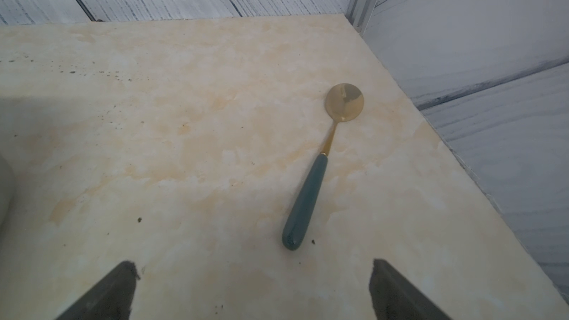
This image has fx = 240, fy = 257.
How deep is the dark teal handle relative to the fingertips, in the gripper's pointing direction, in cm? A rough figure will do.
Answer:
8 centimetres
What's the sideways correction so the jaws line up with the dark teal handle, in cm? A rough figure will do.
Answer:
4 centimetres right
